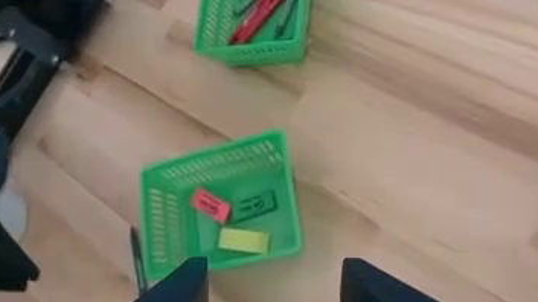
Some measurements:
Operator: Work out how far left or right the yellow eraser is from the claw. Reply in plain English.
Robot: In the left-right direction, the yellow eraser is displaced from the claw by 0.3 centimeters left.
Operator: Would the hand remain short of the yellow eraser following a 20 centimeters forward move along its axis? (yes/no)
Robot: Yes.
Operator: What's the remaining forward stroke to the shallow green plastic bin seen at (240, 168)? Reply in plain English.
Robot: Measured along the approach axis, the fingertips are short of the shallow green plastic bin seen at (240, 168) by 37.6 centimeters.
Operator: What's the sideways correction so the jaws line up with the shallow green plastic bin seen at (240, 168)? Reply in plain English.
Robot: With respect to the gripper tips, the lateral displacement of the shallow green plastic bin seen at (240, 168) is 0.3 centimeters left.
